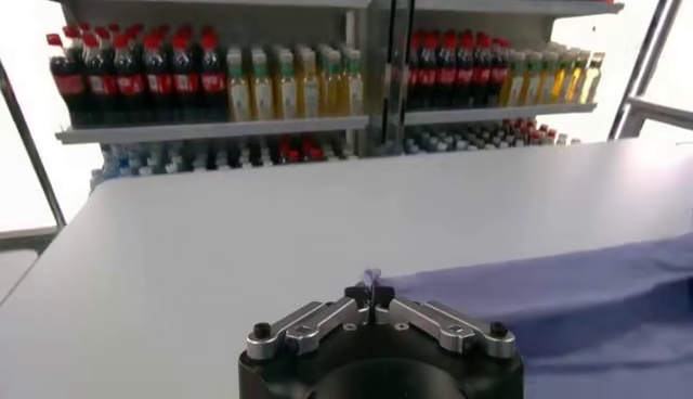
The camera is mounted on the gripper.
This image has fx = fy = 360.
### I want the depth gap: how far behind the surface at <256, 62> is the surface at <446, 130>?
0.47 meters

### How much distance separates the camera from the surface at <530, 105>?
1.35 meters

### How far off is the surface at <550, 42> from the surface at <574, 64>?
0.21 meters

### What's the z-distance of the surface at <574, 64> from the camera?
1.33 meters

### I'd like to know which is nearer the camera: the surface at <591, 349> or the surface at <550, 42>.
The surface at <591, 349>

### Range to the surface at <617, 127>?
1.38 meters

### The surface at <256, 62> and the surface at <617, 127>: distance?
1.38 meters

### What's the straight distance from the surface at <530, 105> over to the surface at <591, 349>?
1.26 meters

